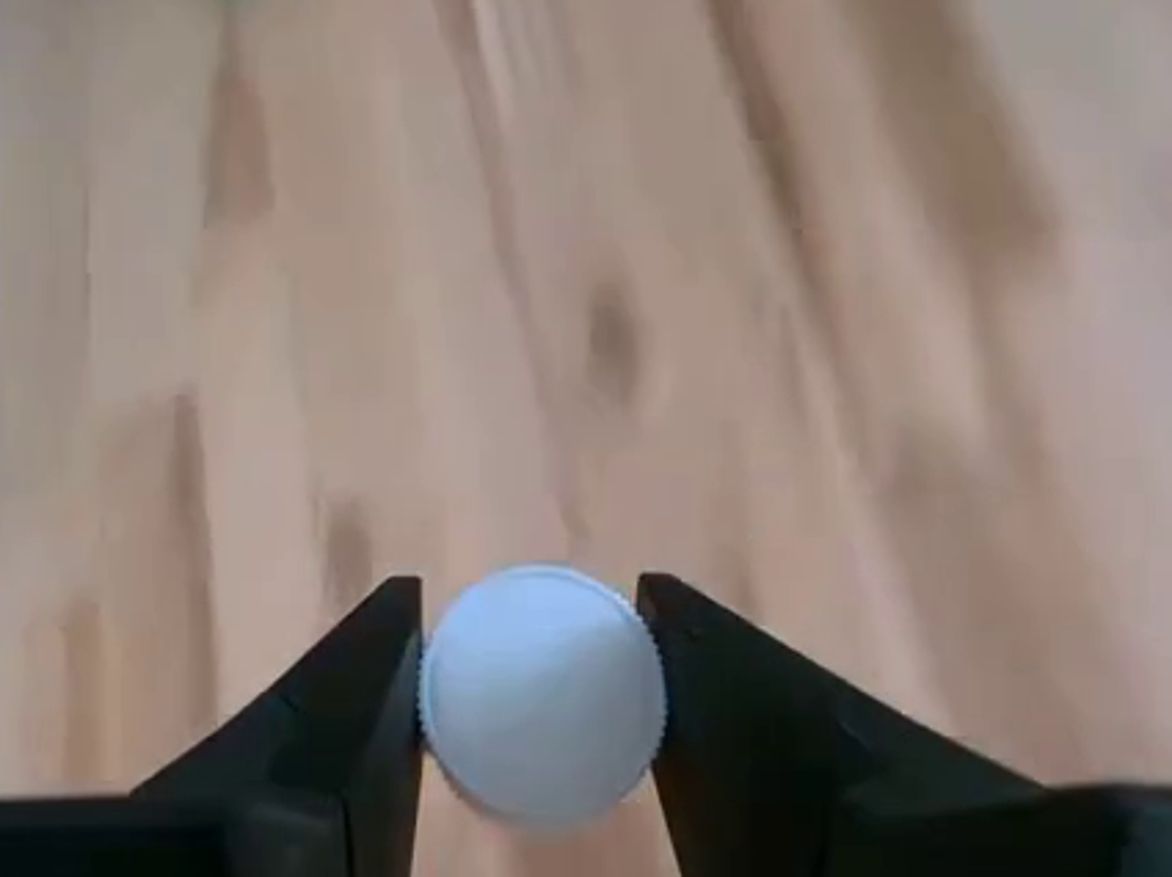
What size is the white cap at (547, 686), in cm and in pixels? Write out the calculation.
Physical size ≈ 2.6 cm
Edge pixels: (485, 811), (600, 582)
Apparent size = √((600 − 485)² + (811 − 582)²) = 256 px
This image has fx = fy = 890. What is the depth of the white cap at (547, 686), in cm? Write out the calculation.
Distance from the camera = focal length × physical size / apparent size = 890 × 2.6 / 256 = 9.0 cm
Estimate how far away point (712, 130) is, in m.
0.326
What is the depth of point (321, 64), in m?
0.370
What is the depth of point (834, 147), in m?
0.314
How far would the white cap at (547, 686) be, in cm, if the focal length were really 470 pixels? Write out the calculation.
Distance from the camera = focal length × physical size / apparent size = 470 × 2.6 / 256 = 4.8 cm
